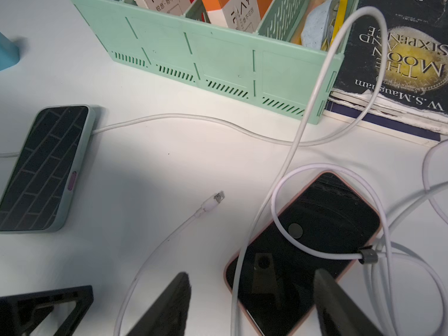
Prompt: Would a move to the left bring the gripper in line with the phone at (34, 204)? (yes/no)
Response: Yes.

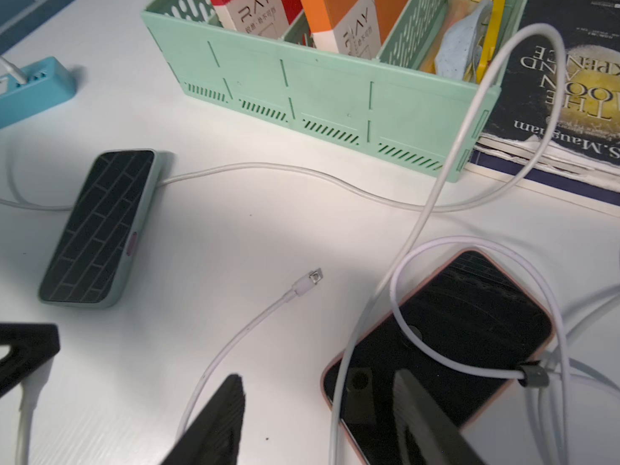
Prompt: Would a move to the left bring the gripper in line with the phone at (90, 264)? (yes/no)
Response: Yes.

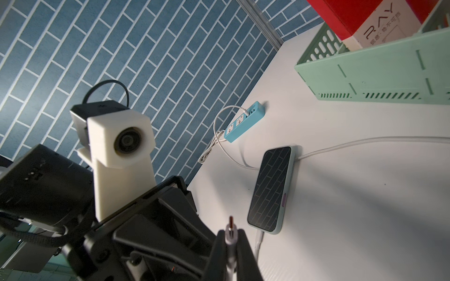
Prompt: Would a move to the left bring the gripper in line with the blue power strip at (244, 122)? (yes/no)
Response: No.

